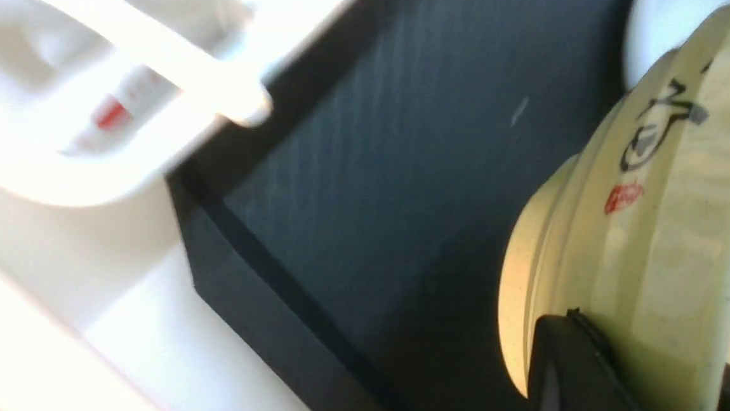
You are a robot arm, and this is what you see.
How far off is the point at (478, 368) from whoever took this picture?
0.326 m
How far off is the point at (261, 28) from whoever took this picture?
0.220 m
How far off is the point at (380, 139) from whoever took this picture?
0.324 m
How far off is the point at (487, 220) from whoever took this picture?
0.335 m
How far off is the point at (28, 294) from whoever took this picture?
0.279 m
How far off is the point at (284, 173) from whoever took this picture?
0.309 m
